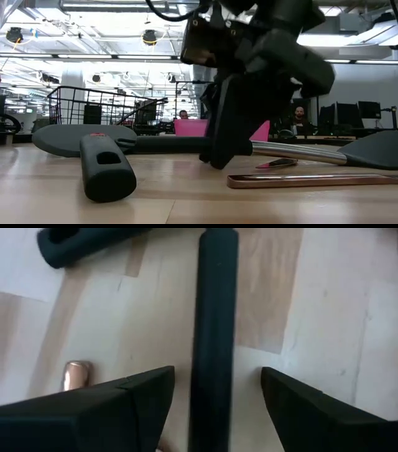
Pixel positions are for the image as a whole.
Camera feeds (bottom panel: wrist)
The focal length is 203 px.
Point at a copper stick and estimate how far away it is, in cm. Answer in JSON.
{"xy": [78, 375], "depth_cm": 10.4}
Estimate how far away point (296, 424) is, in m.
0.074
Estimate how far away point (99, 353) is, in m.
0.107
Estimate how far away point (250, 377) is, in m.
0.105
